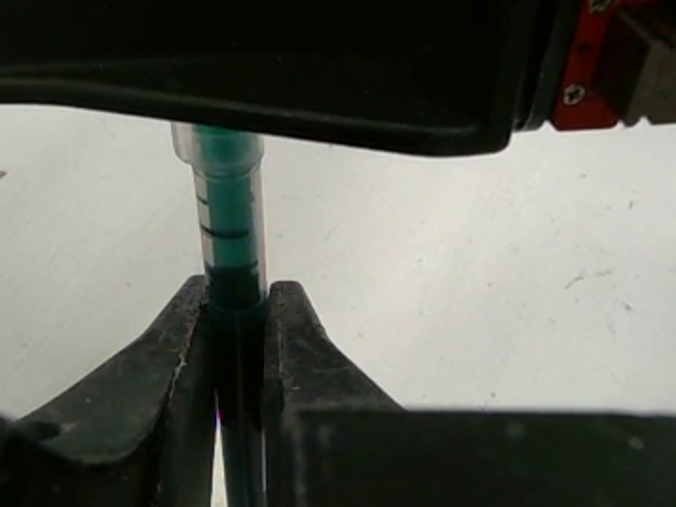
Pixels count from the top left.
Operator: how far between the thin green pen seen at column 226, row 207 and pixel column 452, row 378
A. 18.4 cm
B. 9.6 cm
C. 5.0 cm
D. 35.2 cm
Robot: D
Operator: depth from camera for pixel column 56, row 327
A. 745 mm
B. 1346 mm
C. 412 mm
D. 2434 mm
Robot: C
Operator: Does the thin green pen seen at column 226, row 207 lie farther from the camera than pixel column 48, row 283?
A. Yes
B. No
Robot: B
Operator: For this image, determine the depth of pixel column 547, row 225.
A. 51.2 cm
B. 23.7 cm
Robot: A
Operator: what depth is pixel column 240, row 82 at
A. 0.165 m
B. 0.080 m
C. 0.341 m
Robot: B
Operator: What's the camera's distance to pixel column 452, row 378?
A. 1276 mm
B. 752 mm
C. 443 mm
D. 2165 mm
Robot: C
